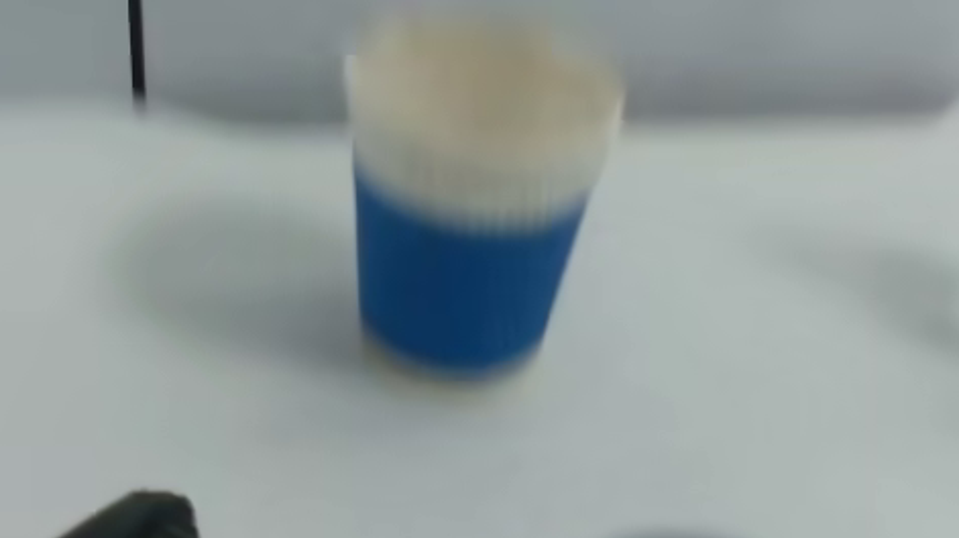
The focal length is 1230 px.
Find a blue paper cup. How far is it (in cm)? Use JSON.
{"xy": [469, 302], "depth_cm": 37.6}
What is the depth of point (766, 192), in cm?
54.3
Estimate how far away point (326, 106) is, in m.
0.56
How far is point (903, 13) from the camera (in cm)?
66.8
